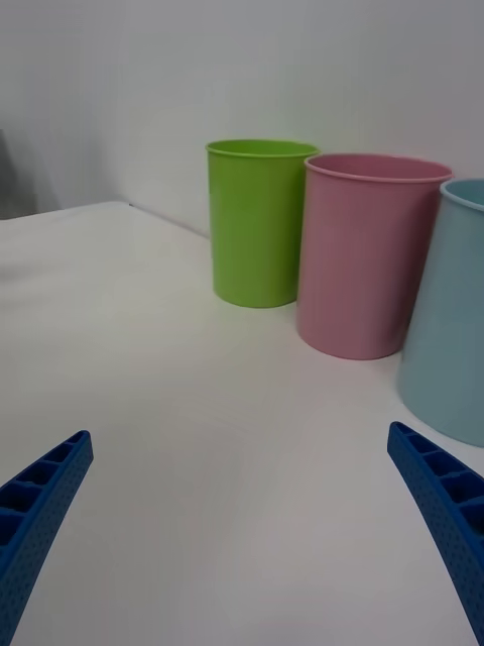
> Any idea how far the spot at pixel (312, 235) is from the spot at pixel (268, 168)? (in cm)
11.0 centimetres
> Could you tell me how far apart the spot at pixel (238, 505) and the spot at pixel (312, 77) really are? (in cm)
56.6 centimetres
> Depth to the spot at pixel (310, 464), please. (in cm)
36.5 centimetres
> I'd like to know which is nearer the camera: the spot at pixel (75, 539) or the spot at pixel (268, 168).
the spot at pixel (75, 539)
